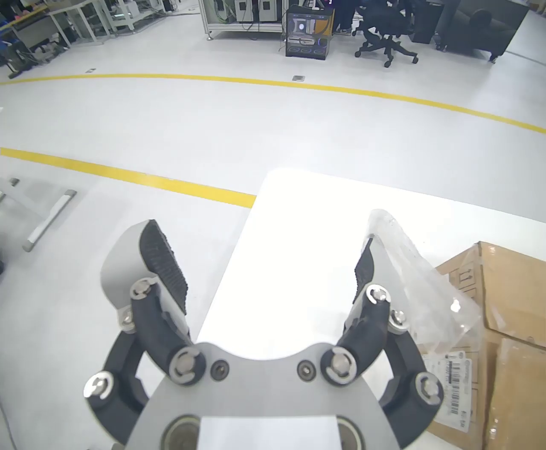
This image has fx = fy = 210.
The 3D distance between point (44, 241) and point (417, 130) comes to 9.0 ft.
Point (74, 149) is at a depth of 5.3 ft.
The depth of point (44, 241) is 3.9 ft.
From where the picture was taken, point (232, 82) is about 6.6 ft away.
